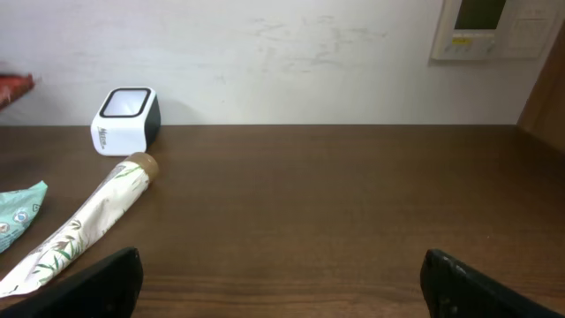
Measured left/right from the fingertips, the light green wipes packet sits 30.6 centimeters to the left.
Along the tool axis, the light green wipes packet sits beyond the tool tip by 20.7 centimeters.
